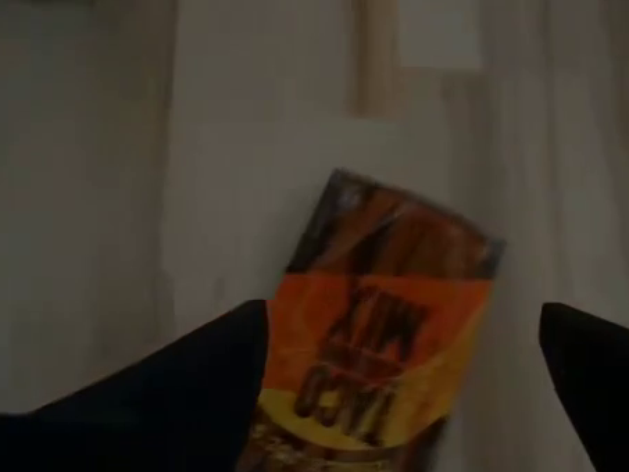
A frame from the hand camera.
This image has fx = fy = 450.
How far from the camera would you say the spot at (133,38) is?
7.1 inches
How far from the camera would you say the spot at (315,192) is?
7.0 inches
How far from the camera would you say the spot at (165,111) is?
7.0 inches
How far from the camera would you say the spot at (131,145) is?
6.8 inches
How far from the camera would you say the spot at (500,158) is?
7.5 inches
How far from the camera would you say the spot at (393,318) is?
6.2 inches
